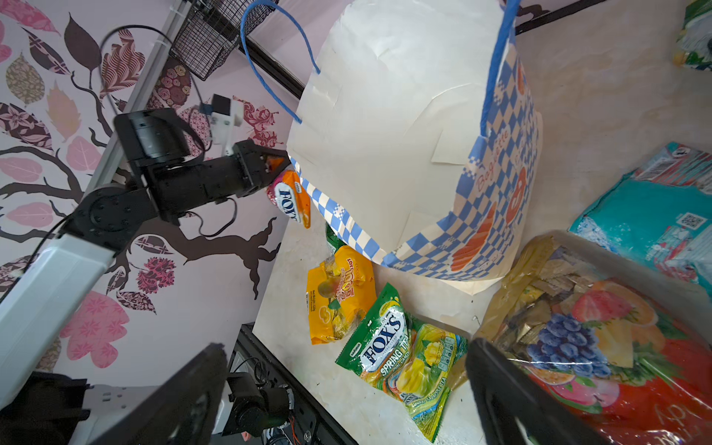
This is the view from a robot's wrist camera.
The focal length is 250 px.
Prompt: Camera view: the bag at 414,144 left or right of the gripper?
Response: Right!

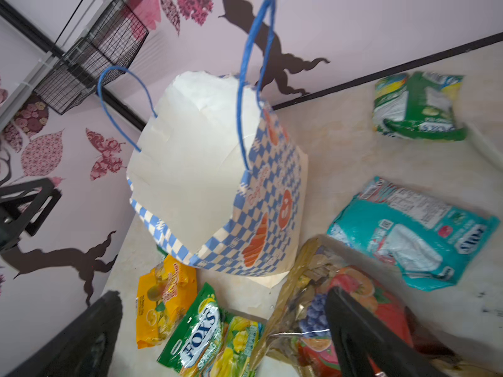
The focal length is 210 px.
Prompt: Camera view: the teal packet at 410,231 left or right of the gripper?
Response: Right!

